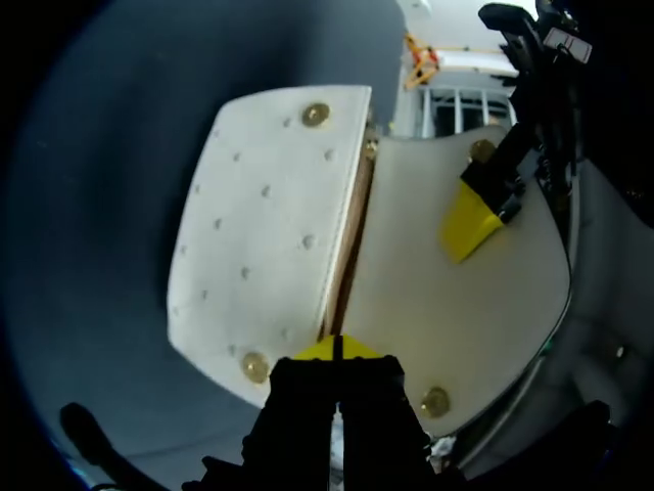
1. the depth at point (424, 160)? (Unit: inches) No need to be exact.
Roughly 5 inches.
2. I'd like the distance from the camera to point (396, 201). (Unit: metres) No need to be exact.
That's 0.14 metres.
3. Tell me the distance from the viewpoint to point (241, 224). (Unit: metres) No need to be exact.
The camera is 0.11 metres from point (241, 224).
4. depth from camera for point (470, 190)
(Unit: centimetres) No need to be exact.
It's about 9 centimetres away.
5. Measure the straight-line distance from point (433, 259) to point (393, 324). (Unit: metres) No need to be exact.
Looks like 0.05 metres.
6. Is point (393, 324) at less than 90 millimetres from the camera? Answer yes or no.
No.
